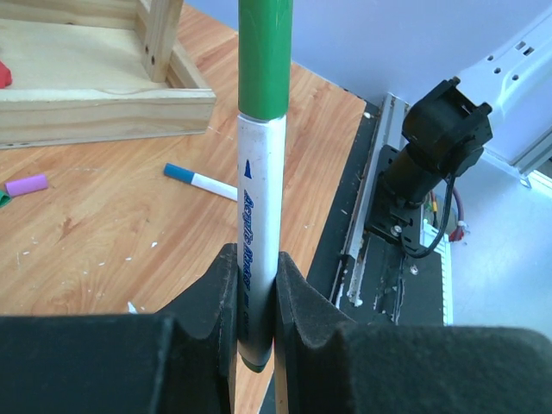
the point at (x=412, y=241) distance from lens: 450 mm.
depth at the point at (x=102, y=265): 289 mm.
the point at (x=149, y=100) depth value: 365 mm.
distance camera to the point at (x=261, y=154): 92 mm.
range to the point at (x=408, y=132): 439 mm.
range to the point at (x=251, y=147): 92 mm.
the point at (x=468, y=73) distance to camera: 405 mm.
